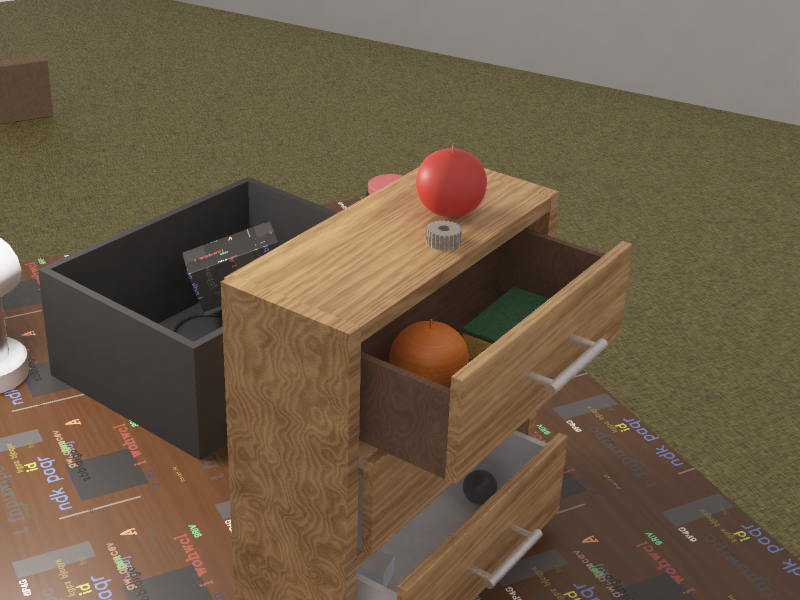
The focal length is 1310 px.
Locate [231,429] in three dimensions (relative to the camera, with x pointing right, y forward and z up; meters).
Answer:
(-0.169, 1.313, -0.130)

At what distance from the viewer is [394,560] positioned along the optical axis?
4.910ft

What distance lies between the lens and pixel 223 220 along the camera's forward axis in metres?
2.00

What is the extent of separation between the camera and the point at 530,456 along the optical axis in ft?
5.12

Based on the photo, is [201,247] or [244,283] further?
[201,247]

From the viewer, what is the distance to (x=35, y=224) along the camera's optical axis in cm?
406.7

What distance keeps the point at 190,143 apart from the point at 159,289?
2787 millimetres

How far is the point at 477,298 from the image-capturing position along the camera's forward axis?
1.46 m

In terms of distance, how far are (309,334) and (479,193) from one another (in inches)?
10.33

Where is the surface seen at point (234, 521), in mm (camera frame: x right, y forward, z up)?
(-174, 1373, -233)

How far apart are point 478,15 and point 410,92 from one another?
1.683 feet

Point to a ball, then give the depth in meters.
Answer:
(479, 486), 1.563 meters

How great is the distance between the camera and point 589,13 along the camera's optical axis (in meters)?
5.16

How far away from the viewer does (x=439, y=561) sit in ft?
4.38

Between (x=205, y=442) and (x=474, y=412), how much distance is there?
0.60 m

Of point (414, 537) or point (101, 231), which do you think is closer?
point (414, 537)

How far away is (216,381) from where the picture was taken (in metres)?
1.65

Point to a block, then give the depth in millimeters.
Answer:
(378, 568), 1445 millimeters
